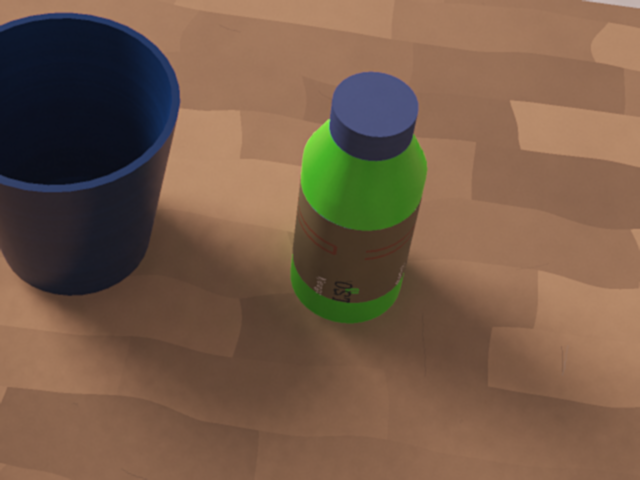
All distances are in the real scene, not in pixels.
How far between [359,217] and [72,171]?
145 millimetres

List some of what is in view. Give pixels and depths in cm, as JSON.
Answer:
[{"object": "cup", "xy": [79, 132], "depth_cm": 53.2}]

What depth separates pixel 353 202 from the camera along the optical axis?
18.13 inches

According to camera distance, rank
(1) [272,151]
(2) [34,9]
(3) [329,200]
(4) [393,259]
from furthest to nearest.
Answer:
(2) [34,9] > (1) [272,151] > (4) [393,259] > (3) [329,200]

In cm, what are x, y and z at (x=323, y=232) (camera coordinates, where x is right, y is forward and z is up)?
(0.1, 47.9, 0.3)

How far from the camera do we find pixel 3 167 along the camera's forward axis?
52.0cm

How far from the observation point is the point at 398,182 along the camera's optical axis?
460 mm

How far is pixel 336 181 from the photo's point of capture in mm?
460

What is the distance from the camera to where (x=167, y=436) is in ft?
1.593

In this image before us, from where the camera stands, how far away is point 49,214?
18.02 inches

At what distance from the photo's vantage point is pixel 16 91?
50.7 cm

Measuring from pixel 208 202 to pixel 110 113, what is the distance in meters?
0.059

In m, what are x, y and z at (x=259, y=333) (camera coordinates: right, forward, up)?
(-0.024, 0.515, -0.037)

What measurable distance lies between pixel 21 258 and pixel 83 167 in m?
0.062

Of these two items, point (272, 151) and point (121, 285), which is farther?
point (272, 151)

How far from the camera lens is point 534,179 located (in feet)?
1.880

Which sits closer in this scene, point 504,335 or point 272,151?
point 504,335

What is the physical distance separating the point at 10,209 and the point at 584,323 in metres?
0.232
